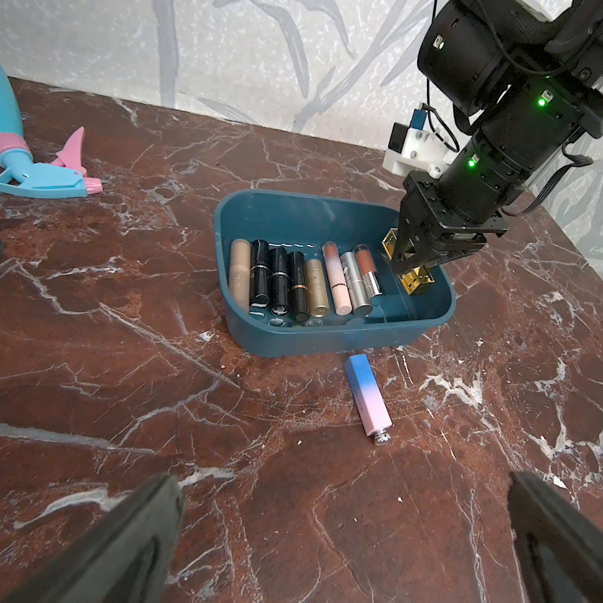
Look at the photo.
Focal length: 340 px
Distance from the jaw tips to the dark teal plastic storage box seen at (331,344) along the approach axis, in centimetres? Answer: 20.4 cm
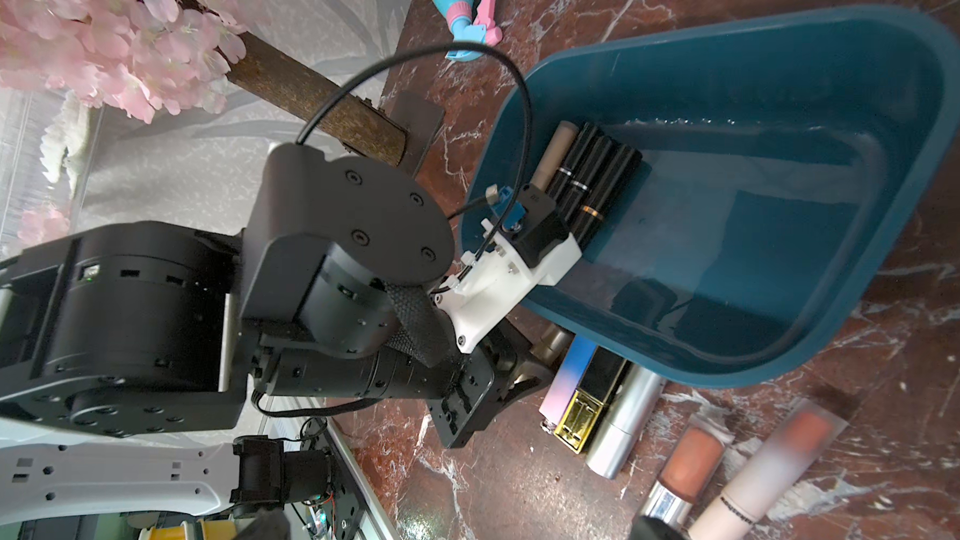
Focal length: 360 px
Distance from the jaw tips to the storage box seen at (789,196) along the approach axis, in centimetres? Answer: 15.4 cm
